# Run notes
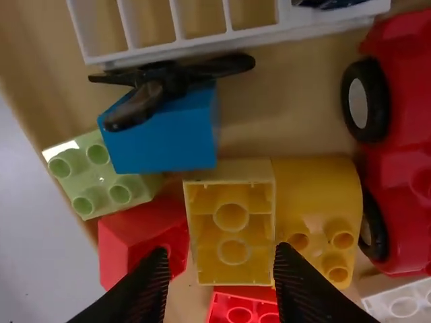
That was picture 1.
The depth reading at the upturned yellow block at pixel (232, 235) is 10 cm.
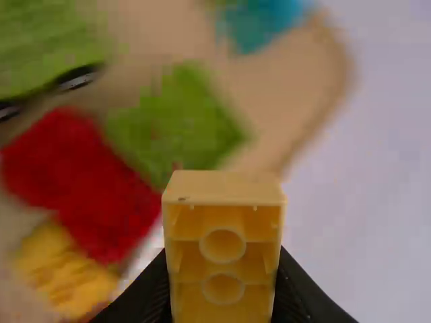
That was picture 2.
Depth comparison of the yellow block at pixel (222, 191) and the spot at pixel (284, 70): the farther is the spot at pixel (284, 70).
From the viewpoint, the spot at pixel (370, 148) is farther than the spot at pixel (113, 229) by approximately 8 cm.
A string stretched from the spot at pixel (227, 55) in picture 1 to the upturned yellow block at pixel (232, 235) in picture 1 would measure 7 cm.
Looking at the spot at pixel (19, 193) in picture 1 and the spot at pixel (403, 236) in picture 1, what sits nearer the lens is the spot at pixel (403, 236) in picture 1.
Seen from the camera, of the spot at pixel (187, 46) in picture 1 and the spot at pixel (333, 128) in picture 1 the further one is the spot at pixel (333, 128) in picture 1.
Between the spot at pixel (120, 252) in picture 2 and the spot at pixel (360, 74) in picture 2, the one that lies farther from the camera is the spot at pixel (360, 74) in picture 2.
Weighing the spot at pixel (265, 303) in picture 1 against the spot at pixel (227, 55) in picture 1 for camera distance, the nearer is the spot at pixel (227, 55) in picture 1.
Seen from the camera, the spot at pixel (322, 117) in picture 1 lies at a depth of 11 cm.
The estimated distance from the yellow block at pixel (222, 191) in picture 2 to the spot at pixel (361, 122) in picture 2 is 21 cm.
